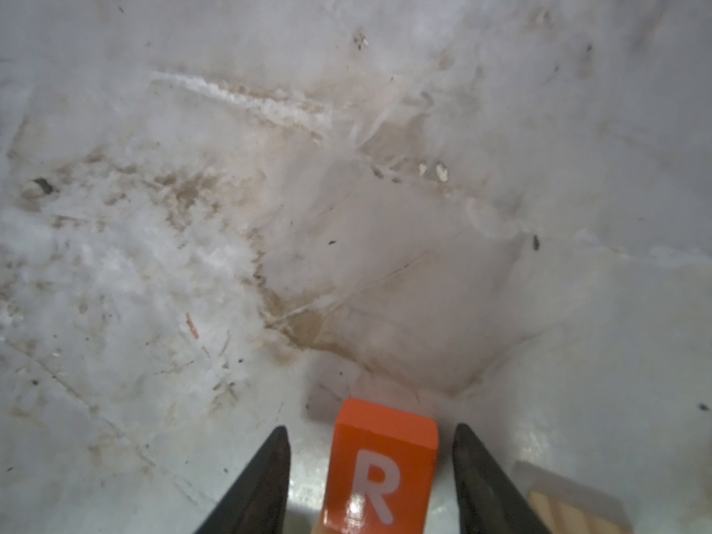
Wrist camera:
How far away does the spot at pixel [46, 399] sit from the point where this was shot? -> 5.2 inches, roughly.
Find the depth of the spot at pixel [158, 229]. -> About 4.6 inches from the camera.
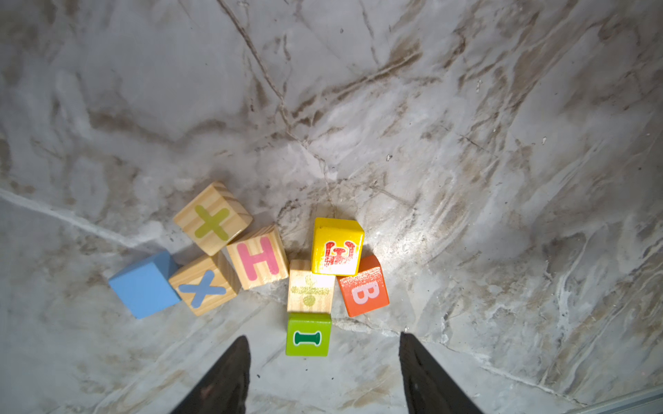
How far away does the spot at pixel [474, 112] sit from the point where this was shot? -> 5.6 inches, roughly.
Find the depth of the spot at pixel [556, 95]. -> About 5.6 inches from the camera.
